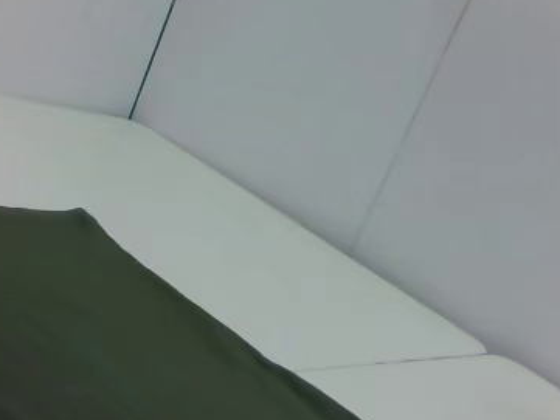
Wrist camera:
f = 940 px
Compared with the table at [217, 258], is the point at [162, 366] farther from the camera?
no
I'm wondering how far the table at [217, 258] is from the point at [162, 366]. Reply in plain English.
They're about 10.5 inches apart.
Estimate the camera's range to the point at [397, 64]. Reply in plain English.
40.3 inches.
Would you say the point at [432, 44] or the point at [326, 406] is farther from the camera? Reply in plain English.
The point at [432, 44] sits farther back.
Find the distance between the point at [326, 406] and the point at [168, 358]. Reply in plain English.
Around 4.3 inches, point to point.
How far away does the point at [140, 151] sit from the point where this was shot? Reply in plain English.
The camera is 43.0 inches from the point at [140, 151].
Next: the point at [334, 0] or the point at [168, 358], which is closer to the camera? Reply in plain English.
The point at [168, 358] is the nearer one.
